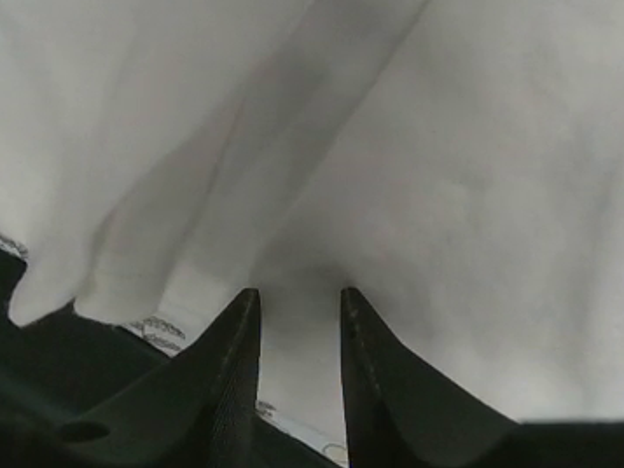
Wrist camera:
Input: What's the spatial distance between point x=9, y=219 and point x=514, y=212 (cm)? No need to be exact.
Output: Around 12 cm.
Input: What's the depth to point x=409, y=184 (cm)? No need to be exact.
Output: 13 cm.
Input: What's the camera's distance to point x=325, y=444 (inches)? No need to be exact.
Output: Looks like 7 in.
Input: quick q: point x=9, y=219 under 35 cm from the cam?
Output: yes
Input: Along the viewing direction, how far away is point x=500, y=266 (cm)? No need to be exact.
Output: I'd estimate 14 cm.
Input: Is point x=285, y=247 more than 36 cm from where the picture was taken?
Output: no
